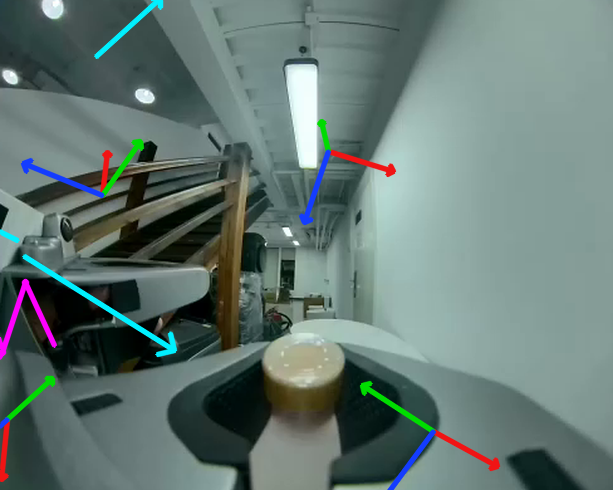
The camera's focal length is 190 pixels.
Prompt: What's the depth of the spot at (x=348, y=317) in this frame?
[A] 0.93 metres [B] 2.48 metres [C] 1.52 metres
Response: B

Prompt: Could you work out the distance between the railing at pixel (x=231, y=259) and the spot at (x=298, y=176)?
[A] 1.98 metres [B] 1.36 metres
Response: B

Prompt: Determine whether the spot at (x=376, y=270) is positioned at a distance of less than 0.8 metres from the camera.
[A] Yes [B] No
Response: B

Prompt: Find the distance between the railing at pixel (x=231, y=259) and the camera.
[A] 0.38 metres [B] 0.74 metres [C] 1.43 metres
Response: C

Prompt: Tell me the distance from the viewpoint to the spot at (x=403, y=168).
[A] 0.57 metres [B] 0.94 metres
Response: B

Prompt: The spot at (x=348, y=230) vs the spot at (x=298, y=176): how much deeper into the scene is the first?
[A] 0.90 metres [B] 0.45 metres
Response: B

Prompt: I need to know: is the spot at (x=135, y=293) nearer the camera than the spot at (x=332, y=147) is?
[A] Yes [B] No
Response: A

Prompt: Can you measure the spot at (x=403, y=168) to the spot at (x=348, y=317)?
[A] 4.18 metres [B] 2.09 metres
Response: B

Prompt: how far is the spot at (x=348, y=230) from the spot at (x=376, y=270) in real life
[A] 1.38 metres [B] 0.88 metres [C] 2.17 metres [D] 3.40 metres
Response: A

